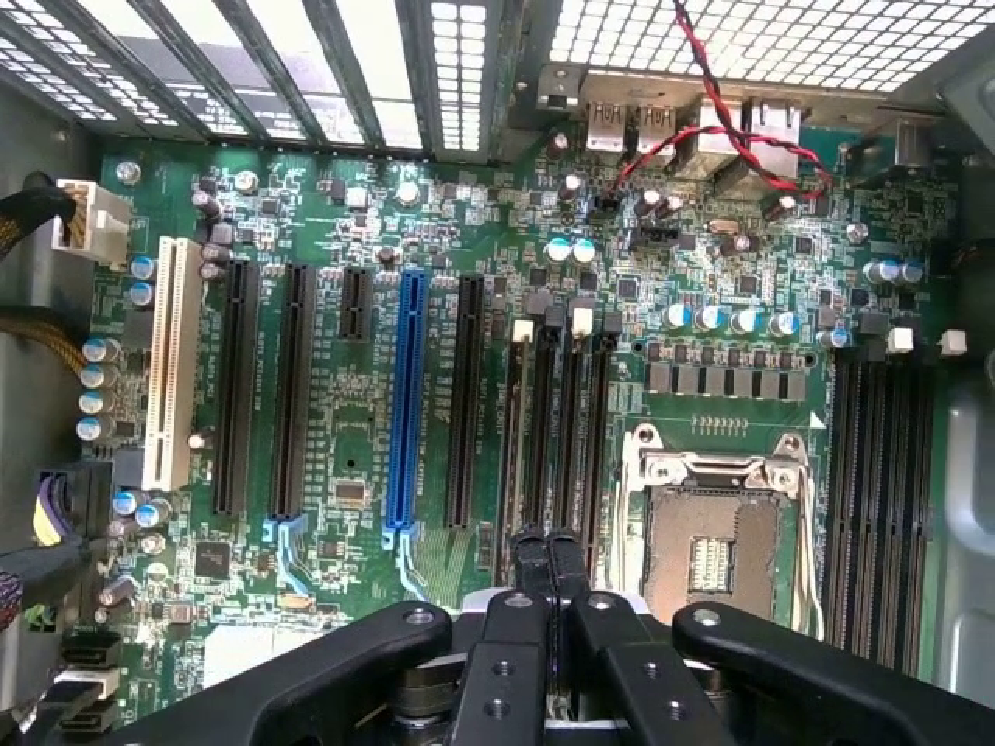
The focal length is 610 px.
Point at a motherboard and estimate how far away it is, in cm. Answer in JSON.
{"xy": [415, 361], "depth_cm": 21.3}
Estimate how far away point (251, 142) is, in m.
0.218
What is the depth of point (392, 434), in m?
0.212
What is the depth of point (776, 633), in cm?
9.7
